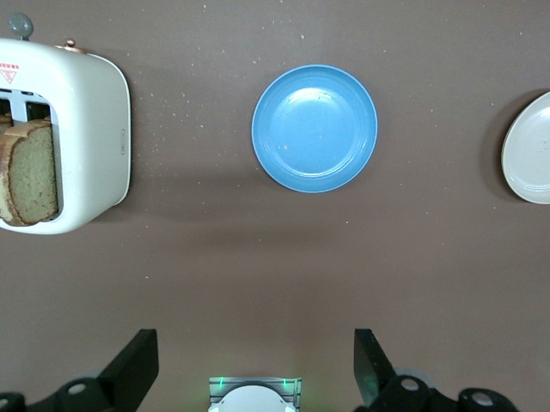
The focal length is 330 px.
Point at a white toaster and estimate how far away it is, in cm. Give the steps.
Pixel: (67, 81)
Edge pixels: (65, 47), (65, 232)
Apparent span = 232 - 47 = 185 px
True span ~ 22.1 cm
Depth = focal length * true span / apparent span = 330 * 22.1 / 185 = 39.4 cm
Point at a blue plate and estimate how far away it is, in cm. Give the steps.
Pixel: (314, 120)
Edge pixels: (314, 65), (314, 192)
Apparent span = 192 - 65 = 127 px
True span ~ 19.7 cm
Depth = focal length * true span / apparent span = 330 * 19.7 / 127 = 51.2 cm
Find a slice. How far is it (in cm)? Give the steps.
Pixel: (27, 167)
Edge pixels: (28, 122), (28, 225)
Apparent span = 225 - 122 = 103 px
True span ~ 11.0 cm
Depth = focal length * true span / apparent span = 330 * 11.0 / 103 = 35.2 cm
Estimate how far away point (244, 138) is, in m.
0.55
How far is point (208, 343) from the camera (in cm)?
66.7
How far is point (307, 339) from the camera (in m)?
0.68
